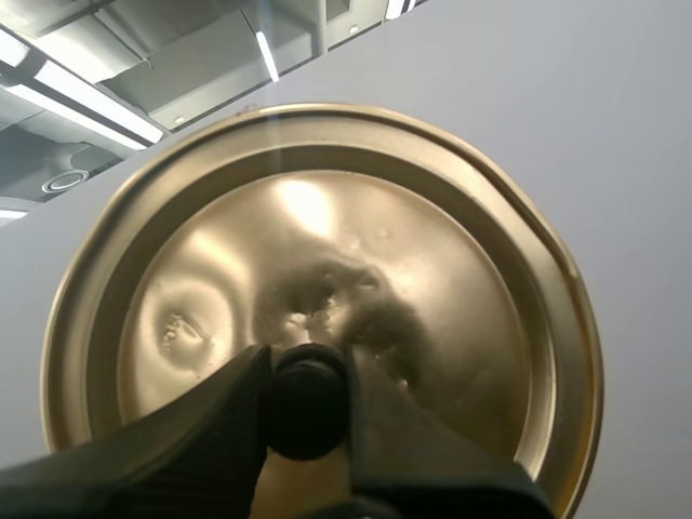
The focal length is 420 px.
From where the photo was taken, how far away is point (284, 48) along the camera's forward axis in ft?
9.606

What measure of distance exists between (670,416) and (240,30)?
2.752 metres

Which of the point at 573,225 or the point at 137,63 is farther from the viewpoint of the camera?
the point at 137,63

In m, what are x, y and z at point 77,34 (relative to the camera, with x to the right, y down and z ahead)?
(-1.236, -0.997, 1.863)

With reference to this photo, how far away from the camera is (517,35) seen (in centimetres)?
33.6

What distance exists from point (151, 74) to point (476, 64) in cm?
265.0

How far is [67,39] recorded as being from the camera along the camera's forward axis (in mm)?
1863

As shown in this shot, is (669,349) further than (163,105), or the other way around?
(163,105)

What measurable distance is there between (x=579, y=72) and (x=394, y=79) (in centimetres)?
14.9

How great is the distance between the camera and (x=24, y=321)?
0.341 metres

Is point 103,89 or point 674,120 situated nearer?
point 674,120

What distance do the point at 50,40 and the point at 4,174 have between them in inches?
57.26

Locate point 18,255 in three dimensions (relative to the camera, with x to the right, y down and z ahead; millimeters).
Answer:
(-277, -1, 345)

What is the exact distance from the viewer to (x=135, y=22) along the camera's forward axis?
1978 mm

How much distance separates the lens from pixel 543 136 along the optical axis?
1.094 ft

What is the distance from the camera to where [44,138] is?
2.671 metres

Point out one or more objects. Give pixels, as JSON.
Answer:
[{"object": "golden lid", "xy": [324, 282]}]

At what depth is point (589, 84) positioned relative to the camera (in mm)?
334
